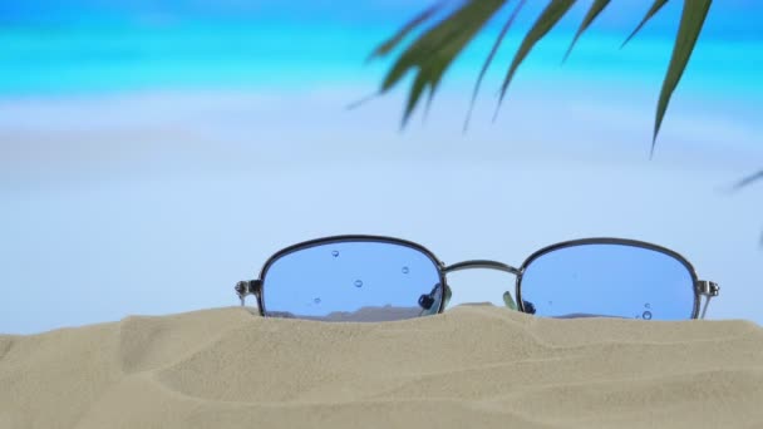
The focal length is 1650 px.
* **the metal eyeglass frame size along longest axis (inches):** 5.3
